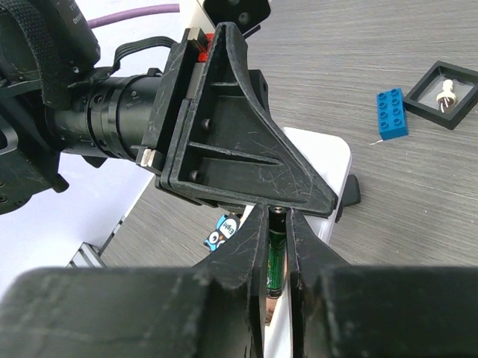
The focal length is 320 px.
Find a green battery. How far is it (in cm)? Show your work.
Location: (277, 235)
Opposite edges: (274, 298), (278, 207)
Size in the image = √((278 − 274)² + (298 − 207)²) = 91 px
True size ≈ 4.5 cm
Distance from the camera = focal length × true size ÷ size in the image = 320 × 4.5 ÷ 91 = 15.8 cm
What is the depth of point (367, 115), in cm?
44.6
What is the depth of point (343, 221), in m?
0.390
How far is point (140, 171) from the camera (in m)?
0.736
